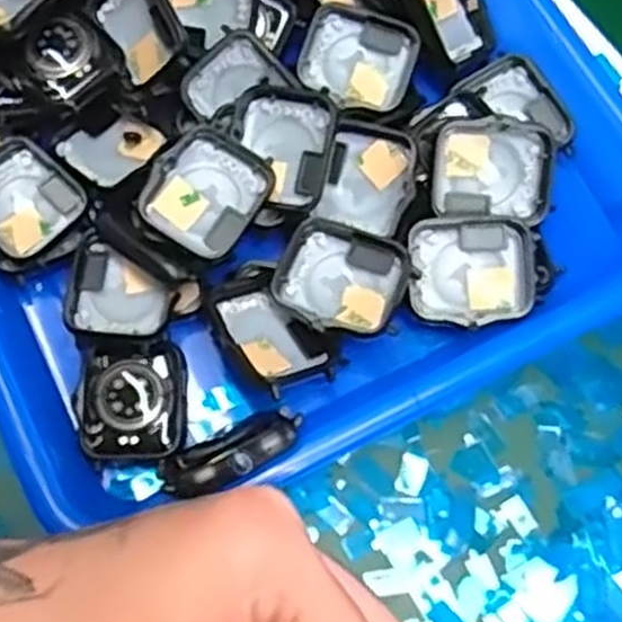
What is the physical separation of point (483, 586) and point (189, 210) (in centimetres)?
16.3

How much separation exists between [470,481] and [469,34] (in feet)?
0.578

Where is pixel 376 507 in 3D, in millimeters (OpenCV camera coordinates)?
(23, 68, 314)

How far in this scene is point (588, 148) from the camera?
13.72 inches

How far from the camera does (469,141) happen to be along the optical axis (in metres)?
0.329

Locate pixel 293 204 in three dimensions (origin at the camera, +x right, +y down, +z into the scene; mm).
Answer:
(-6, -39, 324)

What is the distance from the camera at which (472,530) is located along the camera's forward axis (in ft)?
1.026

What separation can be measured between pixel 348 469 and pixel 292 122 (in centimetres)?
12.6

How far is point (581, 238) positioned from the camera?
1.112 ft

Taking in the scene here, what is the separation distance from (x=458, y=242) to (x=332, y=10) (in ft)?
0.345

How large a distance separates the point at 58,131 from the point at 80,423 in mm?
112

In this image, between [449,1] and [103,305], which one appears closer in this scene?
[103,305]

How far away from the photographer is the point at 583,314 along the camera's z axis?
0.313 meters

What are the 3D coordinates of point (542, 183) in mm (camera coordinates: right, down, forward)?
(83, -46, 331)

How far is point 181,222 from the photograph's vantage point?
0.313m

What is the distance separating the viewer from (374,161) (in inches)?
13.12

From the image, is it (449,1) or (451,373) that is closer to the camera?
(451,373)

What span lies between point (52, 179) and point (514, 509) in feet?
0.669

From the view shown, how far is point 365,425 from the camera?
0.973 ft

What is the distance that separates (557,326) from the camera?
311 mm

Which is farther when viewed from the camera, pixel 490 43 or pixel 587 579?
pixel 490 43
